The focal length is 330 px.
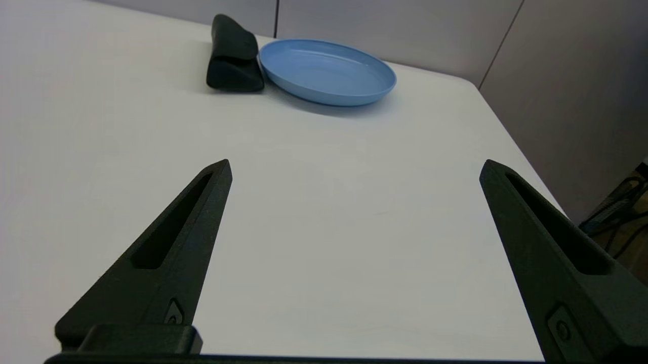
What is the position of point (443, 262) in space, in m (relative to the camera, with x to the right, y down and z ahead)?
(0.105, 0.069, 0.289)

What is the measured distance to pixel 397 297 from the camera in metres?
0.254

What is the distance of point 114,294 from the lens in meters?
0.072

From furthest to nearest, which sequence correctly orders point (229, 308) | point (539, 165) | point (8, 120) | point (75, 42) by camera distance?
point (539, 165), point (75, 42), point (8, 120), point (229, 308)

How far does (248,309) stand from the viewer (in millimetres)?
226

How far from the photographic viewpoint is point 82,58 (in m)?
0.454

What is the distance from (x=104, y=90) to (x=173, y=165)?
0.179m

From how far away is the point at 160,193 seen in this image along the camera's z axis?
0.289 meters

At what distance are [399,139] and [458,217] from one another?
14.3 cm

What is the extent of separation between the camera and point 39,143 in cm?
31.0

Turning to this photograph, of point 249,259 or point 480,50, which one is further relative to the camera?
point 480,50

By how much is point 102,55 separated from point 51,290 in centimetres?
39.5

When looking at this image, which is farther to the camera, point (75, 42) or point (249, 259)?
point (75, 42)

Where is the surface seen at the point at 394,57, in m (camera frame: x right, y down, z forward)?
(0.132, -0.239, 0.618)

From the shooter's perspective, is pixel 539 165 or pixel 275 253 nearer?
pixel 275 253

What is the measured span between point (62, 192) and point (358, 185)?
0.875 feet

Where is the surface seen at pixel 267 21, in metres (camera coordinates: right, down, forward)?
(-0.105, -0.297, 0.595)

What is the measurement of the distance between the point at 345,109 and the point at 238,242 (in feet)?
0.908

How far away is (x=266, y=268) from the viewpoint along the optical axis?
0.253m

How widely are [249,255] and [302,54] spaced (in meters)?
0.397

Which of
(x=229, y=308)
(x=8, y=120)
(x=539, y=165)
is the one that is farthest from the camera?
(x=539, y=165)

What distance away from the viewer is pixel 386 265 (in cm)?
27.5

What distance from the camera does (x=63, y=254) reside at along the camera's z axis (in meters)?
0.230
